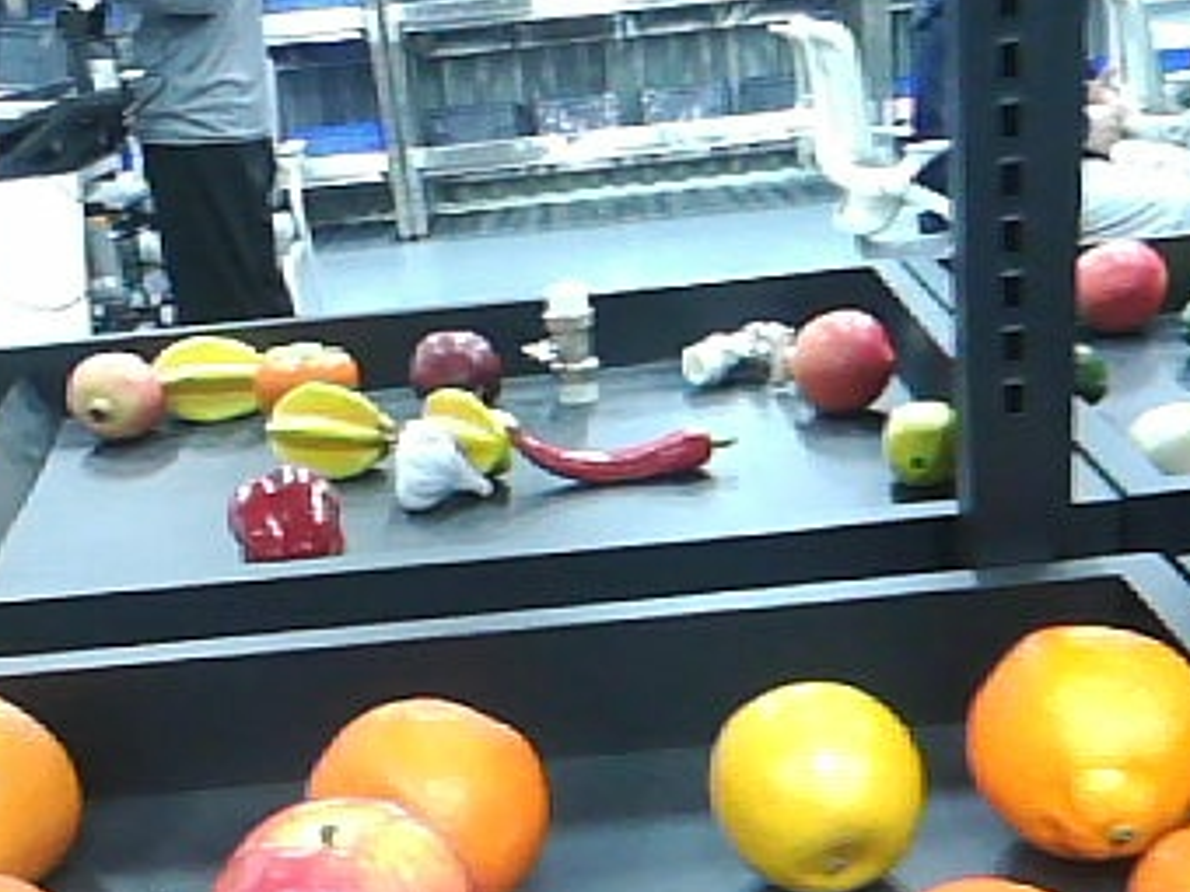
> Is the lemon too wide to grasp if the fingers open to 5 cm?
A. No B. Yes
B
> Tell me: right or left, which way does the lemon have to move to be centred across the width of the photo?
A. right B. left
B
